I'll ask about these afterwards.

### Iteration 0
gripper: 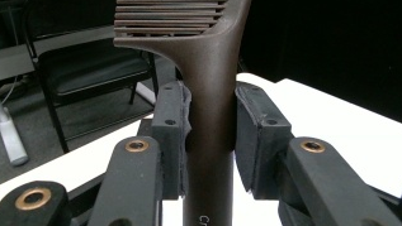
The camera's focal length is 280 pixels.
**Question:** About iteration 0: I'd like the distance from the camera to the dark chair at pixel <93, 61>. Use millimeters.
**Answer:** 1085

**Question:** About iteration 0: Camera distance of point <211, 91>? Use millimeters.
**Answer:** 99


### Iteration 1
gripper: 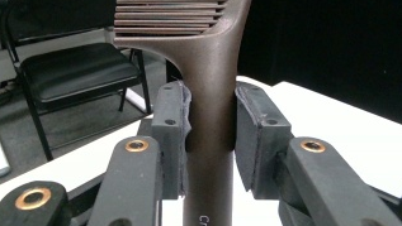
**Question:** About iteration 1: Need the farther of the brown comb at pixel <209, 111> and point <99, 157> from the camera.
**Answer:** point <99, 157>

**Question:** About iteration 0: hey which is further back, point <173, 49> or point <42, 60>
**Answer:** point <42, 60>

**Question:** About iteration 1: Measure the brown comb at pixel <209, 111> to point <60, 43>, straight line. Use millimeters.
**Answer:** 1477

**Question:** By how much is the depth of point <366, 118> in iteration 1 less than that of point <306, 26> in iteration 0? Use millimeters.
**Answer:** 644

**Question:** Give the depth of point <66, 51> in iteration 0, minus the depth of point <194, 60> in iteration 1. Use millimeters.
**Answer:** 1058

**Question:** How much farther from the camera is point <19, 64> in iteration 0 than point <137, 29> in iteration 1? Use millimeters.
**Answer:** 1215

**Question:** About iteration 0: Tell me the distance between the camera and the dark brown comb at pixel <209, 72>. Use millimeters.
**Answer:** 98

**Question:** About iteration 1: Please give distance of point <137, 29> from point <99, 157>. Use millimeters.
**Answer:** 294

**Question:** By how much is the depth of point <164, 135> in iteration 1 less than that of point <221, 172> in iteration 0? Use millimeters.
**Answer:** 26

